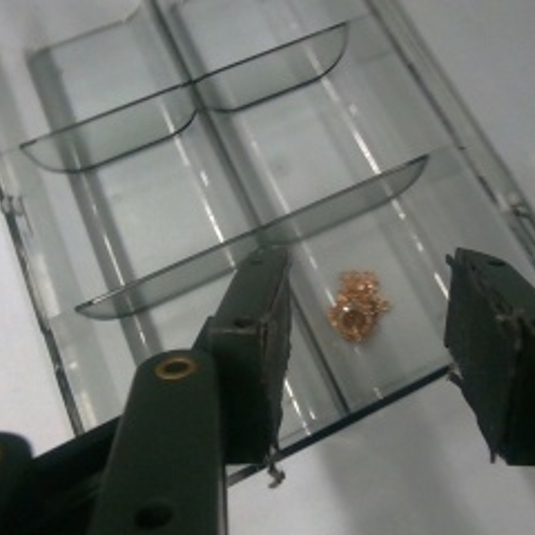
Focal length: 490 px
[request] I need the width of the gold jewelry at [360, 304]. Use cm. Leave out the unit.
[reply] 1.5
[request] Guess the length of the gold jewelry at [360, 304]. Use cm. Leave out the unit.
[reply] 2.5
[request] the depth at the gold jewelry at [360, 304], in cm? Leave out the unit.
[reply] 16.6
